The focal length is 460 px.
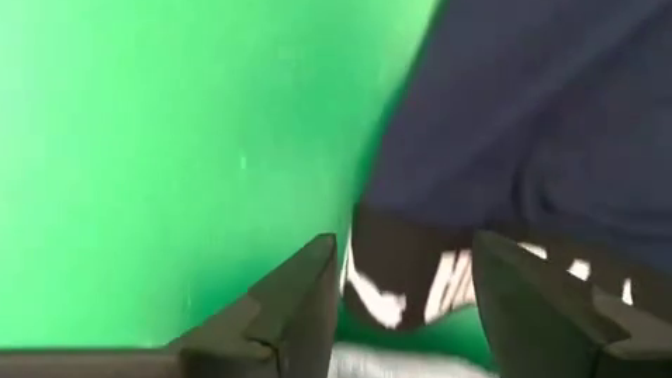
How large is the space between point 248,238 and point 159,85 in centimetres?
6.6

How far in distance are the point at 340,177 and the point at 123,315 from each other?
10.9 centimetres

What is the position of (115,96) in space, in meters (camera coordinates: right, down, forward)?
(-0.080, -0.034, 0.169)

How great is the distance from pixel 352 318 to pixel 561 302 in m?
0.12

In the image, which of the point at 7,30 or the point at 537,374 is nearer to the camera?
the point at 537,374

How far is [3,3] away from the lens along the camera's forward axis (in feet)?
0.53

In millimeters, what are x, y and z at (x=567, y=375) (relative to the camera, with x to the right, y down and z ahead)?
(35, 28, 67)

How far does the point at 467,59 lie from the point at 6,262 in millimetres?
196

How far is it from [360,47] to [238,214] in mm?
79

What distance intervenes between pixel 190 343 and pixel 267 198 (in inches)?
4.74

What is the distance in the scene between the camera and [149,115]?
0.17 m

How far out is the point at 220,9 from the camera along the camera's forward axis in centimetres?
15.9

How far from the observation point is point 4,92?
0.554 ft

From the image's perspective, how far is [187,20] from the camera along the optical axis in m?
0.16

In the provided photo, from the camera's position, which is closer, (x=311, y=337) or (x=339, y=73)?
(x=311, y=337)

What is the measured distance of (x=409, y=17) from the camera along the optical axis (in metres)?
0.16

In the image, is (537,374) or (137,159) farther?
(137,159)

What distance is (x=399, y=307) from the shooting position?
0.587 feet

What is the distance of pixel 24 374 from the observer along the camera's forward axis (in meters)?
0.04

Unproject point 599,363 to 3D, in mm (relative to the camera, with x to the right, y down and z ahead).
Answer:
(35, 23, 59)

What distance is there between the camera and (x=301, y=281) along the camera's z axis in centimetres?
7.8
